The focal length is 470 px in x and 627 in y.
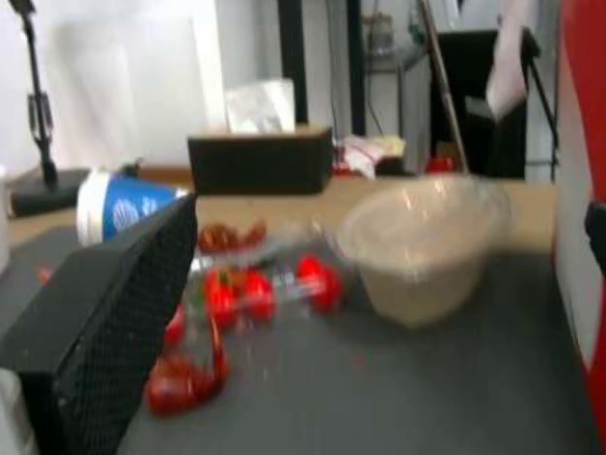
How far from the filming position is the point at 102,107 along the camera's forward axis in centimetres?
98.7

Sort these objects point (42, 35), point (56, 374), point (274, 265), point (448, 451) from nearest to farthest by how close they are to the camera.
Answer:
point (56, 374)
point (448, 451)
point (274, 265)
point (42, 35)

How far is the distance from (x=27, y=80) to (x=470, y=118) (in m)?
2.216

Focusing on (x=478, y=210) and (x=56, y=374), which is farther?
(x=478, y=210)

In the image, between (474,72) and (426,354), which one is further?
(474,72)

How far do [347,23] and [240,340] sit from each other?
3.716ft

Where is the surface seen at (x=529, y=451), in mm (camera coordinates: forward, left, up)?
(290, -145, -108)

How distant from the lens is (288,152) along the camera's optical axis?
762 millimetres

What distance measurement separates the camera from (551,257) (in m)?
0.500

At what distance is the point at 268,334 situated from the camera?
0.439 meters

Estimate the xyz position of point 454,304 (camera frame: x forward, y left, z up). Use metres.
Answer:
(0.423, -0.140, -0.054)

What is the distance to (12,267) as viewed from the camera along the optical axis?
25.33 inches

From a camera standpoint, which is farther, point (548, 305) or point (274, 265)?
point (274, 265)

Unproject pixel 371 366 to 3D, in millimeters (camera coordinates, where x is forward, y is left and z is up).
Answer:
(384, -57, -86)

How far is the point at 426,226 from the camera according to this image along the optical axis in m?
0.493

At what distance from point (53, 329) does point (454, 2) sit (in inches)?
50.22

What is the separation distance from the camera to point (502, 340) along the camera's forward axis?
38.8 cm

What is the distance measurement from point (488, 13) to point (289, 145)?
7.238 ft

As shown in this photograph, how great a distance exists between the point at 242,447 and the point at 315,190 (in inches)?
18.66

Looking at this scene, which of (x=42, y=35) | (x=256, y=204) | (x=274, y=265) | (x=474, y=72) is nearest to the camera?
(x=274, y=265)

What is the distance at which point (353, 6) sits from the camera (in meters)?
1.403

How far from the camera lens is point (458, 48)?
2.551 metres

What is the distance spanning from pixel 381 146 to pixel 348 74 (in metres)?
0.222
